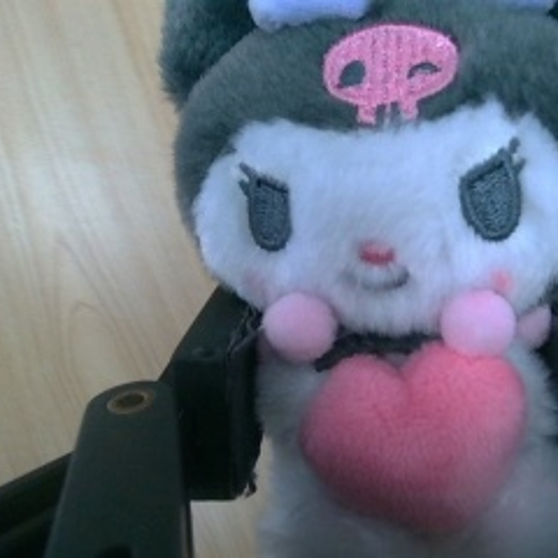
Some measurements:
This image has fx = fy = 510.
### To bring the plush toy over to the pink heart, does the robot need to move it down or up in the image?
Down

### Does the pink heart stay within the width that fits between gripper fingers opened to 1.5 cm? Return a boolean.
False

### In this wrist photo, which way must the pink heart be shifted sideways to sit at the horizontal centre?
Left

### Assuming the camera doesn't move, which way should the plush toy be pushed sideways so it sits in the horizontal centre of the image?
Left

